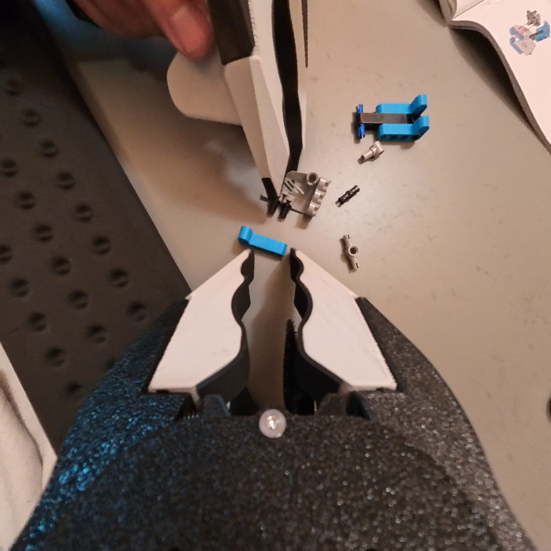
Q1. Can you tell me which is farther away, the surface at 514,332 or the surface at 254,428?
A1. surface at 514,332

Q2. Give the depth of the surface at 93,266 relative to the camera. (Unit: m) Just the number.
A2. 0.129

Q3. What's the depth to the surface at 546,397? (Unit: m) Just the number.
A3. 0.158

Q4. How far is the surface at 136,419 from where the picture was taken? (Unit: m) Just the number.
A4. 0.056

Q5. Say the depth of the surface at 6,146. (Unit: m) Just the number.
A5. 0.132

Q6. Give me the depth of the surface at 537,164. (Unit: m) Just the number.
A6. 0.176

